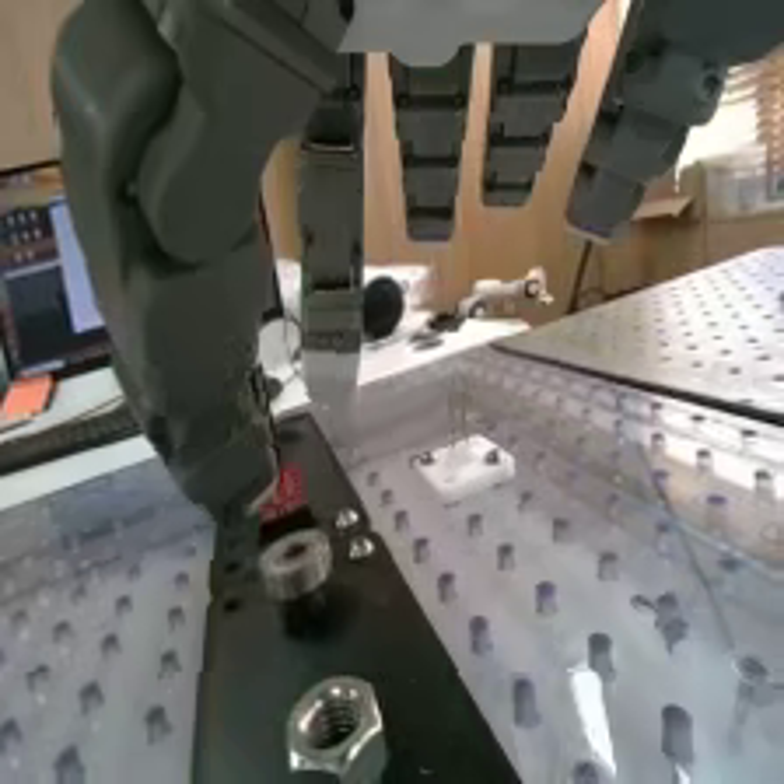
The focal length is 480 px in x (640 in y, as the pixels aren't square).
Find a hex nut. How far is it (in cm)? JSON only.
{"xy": [337, 729], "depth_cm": 10.1}
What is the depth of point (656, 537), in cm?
16.4
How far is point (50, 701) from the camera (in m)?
0.162
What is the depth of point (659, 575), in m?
0.148
